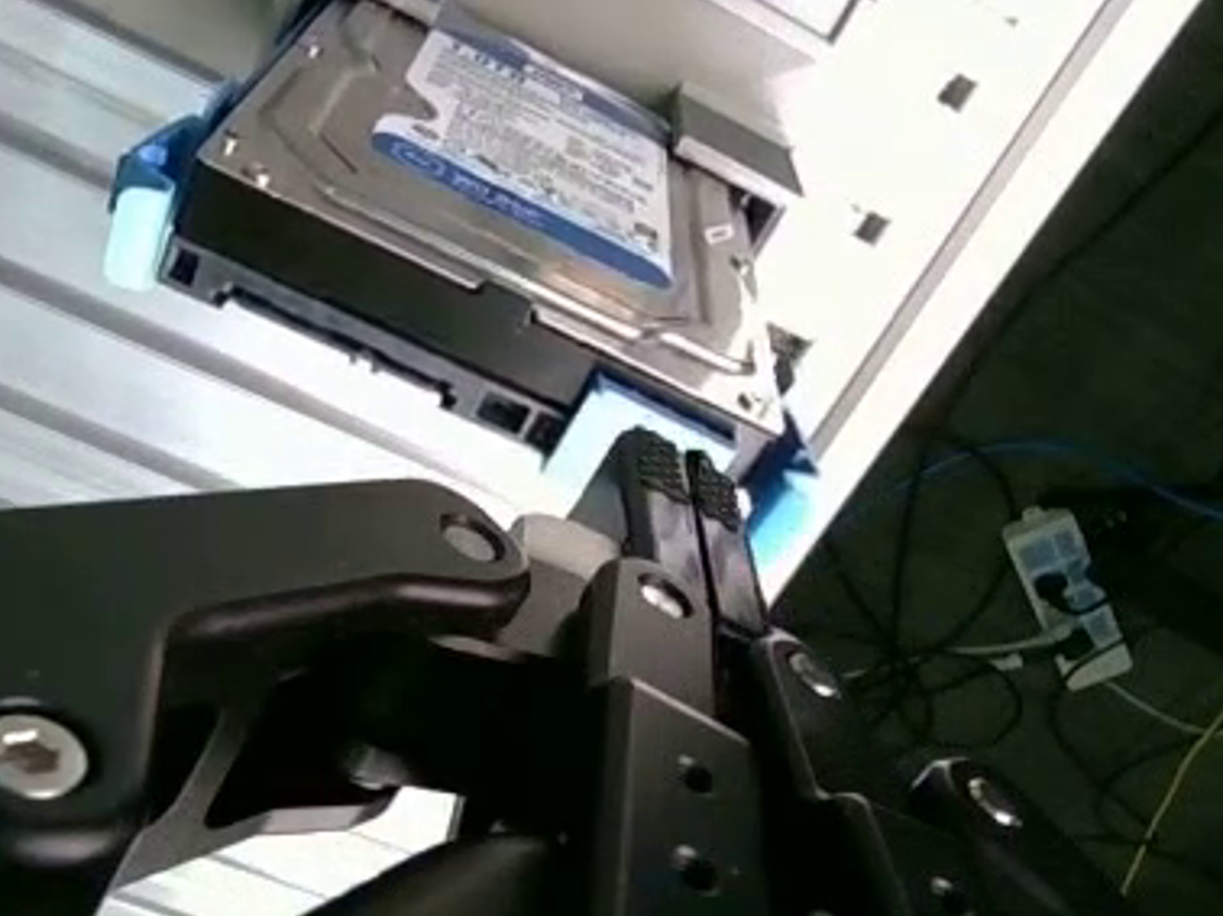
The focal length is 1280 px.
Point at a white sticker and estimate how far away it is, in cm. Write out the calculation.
Position in the image: (535, 144)
Edge pixels: (410, 79), (667, 208)
Span in pixels = sqrt((667 - 410)^2 + (208 - 79)^2) = 288 px
Real span ≈ 5.7 cm
Distance = focal length * real span / span in pixels = 1280 * 5.7 / 288 = 25.3 cm
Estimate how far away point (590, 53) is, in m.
0.32
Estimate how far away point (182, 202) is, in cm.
19.0
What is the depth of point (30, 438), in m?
0.39
